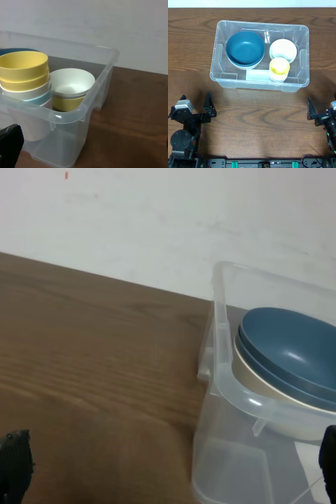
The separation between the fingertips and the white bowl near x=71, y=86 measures 300 millimetres.
